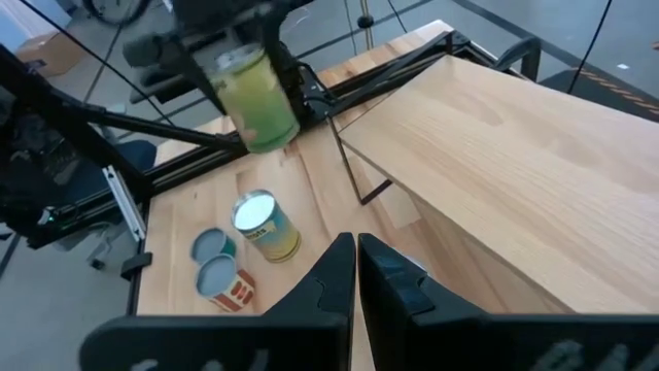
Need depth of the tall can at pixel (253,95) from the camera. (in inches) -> 13.0 in
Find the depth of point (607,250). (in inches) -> 9.8 in
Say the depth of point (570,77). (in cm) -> 167.1 cm
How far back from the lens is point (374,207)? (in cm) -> 51.9 cm
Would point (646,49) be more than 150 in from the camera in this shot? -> no
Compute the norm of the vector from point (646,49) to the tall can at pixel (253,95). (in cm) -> 224.7 cm
